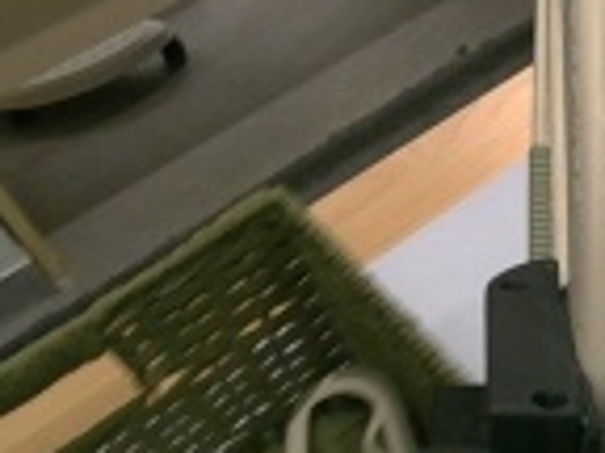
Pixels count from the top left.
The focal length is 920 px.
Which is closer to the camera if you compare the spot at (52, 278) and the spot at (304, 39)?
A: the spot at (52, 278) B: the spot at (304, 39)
A
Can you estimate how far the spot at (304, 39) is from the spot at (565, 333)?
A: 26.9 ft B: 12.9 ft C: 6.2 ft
C
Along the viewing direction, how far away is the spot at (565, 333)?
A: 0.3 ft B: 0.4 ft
A
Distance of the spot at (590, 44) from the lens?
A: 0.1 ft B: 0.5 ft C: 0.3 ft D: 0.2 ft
C
